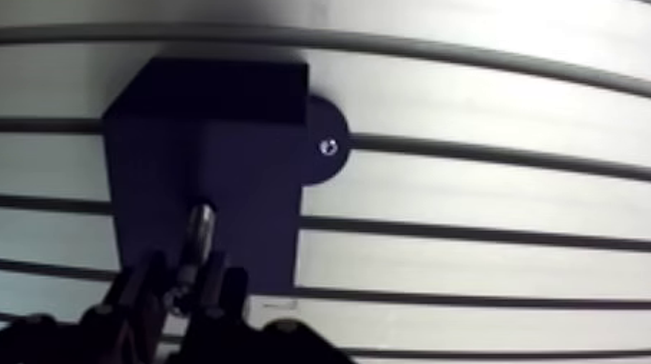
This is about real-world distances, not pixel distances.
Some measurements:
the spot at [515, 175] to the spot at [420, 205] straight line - 5.4 cm
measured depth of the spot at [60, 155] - 27.0 cm
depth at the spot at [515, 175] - 28.2 cm
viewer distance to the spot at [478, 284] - 32.0 cm
